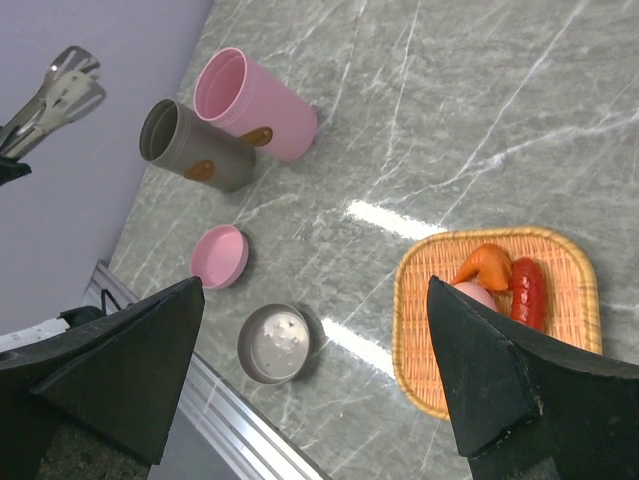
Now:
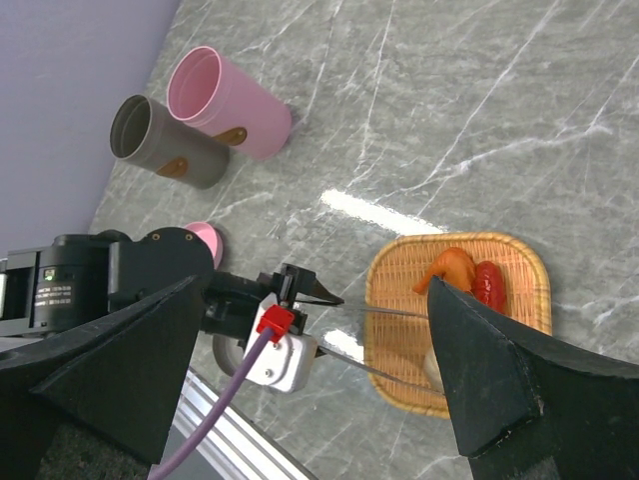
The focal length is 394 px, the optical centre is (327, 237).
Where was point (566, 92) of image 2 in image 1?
[609, 77]
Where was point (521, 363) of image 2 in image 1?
on the gripper
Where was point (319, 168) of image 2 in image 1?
[345, 167]
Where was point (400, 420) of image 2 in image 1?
[433, 429]
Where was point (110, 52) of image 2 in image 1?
[142, 63]
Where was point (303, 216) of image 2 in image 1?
[328, 216]
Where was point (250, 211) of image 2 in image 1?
[275, 213]
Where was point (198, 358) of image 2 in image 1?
[222, 362]
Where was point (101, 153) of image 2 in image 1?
[133, 162]
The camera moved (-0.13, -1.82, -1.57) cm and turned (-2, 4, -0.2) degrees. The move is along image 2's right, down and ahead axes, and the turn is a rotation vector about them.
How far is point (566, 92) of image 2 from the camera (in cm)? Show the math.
In image 1: (609, 77)
Lens distortion: small
Without the rotation = (609, 77) rotated by (2, -4, 0.2) degrees = (574, 69)
Disparity in y = 69 - 92 = -23 px
Pixels from centre = 69 - 237 = -168 px
Depth = (focal length · move down - pixels from centre · move ahead) / disparity = (394 · (-1.82) - (-168) · (-1.57)) / (-23) = (-717.08 - 263.76) / (-23) = -980.84 / (-23) = 42.6 cm
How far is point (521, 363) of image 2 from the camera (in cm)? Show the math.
In image 1: it moves with the camera, so can't triangulate
Estimated depth ≈ 7.7 cm
